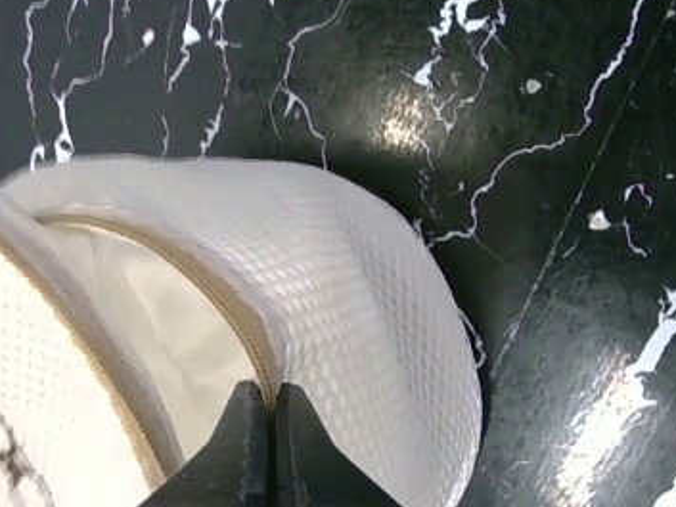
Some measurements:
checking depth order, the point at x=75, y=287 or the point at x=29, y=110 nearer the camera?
the point at x=75, y=287

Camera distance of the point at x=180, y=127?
roughly 0.308 m

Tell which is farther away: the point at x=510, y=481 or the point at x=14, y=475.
the point at x=510, y=481

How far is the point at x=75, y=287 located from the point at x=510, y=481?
roughly 0.191 m

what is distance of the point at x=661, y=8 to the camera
roughly 0.234 m

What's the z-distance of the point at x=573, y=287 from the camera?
roughly 0.257 m

